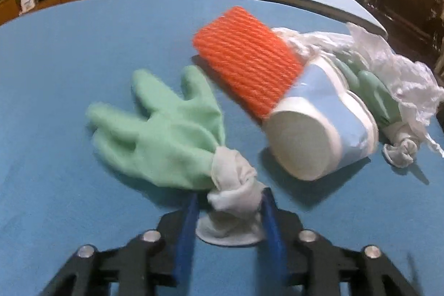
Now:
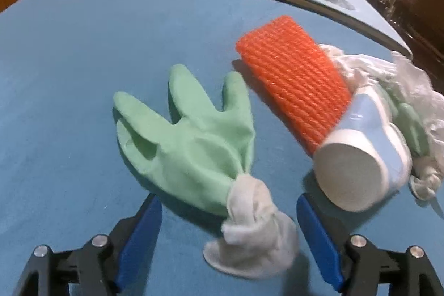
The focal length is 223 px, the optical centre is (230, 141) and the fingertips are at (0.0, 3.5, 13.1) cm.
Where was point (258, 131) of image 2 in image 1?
[225, 112]
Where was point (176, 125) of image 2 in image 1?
[150, 119]
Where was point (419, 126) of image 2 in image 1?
[383, 91]
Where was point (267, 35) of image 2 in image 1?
[220, 27]
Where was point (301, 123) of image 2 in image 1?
[254, 103]
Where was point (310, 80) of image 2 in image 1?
[261, 61]
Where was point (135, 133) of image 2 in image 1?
[112, 134]
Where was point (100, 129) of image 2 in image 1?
[76, 140]
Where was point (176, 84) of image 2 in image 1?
[141, 86]
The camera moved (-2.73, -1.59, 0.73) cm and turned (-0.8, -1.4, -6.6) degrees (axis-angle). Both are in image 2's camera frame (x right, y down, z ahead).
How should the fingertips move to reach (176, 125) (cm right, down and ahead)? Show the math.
Match in image 1: (150, 119)
Lens distortion: too large to triangulate
Depth ≈ 14.0 cm
Right of the camera = (x - centre x) * depth / focal length = (176 - 230) * 14.0 / 223 = -3.4 cm
Down from the camera = (y - centre y) * depth / focal length = (125 - 141) * 14.0 / 223 = -1.0 cm
Offset = (right, down, depth) - fingertips = (-3.4, -1.0, 14.0) - (0.0, 3.5, 13.1) = (-3.4, -4.5, 0.9) cm
Between the fingers? no
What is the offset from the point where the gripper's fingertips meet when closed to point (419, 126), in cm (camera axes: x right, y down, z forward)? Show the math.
Match in image 1: (383, 91)
Lens distortion: too large to triangulate
Depth ≈ 14.5 cm
Right of the camera ≈ 16.9 cm
Down from the camera ≈ -1.4 cm
Offset = (right, down, depth) - fingertips = (16.9, -1.4, 14.5) - (0.0, 3.5, 13.1) = (16.9, -4.9, 1.4) cm
Between the fingers? no
